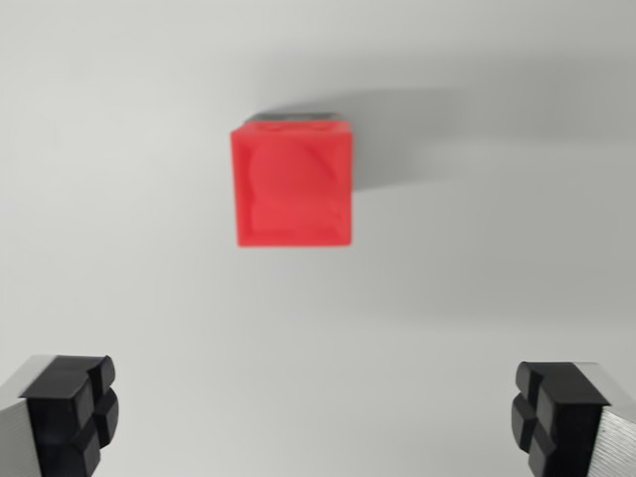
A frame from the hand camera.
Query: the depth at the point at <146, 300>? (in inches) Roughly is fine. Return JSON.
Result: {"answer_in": 14}
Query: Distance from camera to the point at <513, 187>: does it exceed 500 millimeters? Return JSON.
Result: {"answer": false}
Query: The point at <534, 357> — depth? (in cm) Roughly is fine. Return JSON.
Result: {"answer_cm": 38}
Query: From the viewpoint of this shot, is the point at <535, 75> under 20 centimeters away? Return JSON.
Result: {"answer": false}
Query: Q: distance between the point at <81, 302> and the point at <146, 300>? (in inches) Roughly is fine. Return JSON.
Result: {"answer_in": 2}
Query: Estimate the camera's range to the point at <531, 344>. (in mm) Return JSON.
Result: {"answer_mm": 374}
